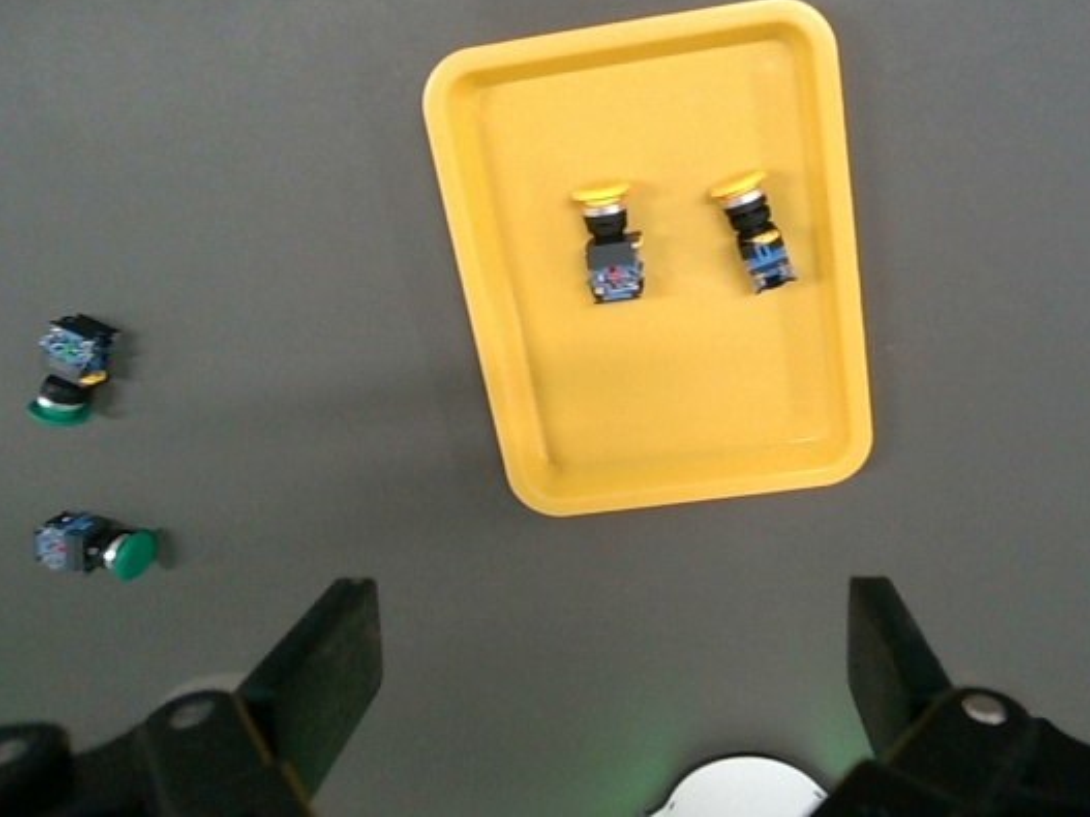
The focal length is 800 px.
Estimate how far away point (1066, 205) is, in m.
0.54
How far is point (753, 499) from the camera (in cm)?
61.5
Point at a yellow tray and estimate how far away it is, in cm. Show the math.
Location: (702, 387)
Edges: (623, 23), (681, 502)
Size in pixels = sqrt((681 - 623)^2 + (502 - 23)^2) = 482 px
Physical size ≈ 33.3 cm
Depth = focal length * physical size / size in pixels = 800 * 33.3 / 482 = 55.3 cm
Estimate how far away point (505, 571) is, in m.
0.65
